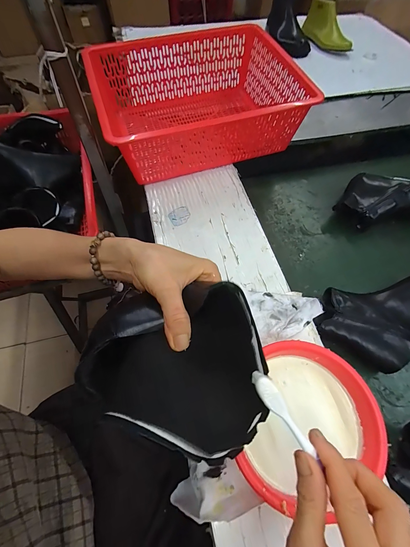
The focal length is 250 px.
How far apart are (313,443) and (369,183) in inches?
24.37

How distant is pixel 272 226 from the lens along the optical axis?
2.017 feet

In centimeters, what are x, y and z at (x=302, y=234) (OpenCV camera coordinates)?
(23.3, -9.3, 60.6)

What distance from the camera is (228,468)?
349 mm

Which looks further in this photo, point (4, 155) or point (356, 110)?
point (356, 110)

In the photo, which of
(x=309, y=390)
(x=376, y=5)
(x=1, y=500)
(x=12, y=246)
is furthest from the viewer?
(x=376, y=5)

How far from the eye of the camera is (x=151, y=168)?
57.9cm

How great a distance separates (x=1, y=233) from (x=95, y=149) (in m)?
0.308

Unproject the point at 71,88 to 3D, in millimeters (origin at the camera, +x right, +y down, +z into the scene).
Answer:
(-242, -335, 456)

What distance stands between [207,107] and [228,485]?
2.858ft

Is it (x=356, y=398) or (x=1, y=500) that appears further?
(x=356, y=398)

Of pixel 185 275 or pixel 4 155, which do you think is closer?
pixel 185 275

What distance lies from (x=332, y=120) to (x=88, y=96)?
3.879 ft

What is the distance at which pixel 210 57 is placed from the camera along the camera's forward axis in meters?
0.713

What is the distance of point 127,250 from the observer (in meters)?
0.273

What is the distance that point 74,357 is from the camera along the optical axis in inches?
44.67

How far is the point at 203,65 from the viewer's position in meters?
0.726

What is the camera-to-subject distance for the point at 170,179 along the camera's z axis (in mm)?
631

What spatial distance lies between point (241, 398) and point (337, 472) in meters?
0.084

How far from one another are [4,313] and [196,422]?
136.1cm

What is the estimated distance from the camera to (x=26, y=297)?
1.212 meters

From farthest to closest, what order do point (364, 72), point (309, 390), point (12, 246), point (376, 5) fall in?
point (376, 5), point (364, 72), point (309, 390), point (12, 246)

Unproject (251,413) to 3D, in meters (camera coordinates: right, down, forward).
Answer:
(0.041, 0.121, 0.218)
